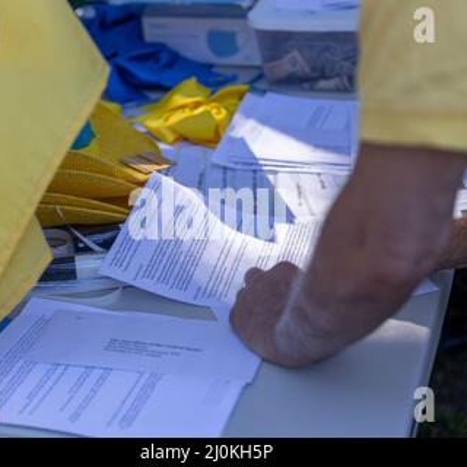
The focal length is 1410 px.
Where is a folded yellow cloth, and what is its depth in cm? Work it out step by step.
Position in the image: (97, 174)
Opposite edges: (59, 225), (132, 126)
Size in the image = √((132 − 59)² + (225 − 126)²) = 123 px
Actual size ≈ 13.0 cm
Distance = focal length × actual size ÷ size in the image = 1410 × 13.0 ÷ 123 = 149.0 cm
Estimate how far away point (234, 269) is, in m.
1.417
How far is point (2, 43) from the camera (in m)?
1.290
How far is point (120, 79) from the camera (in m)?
1.907
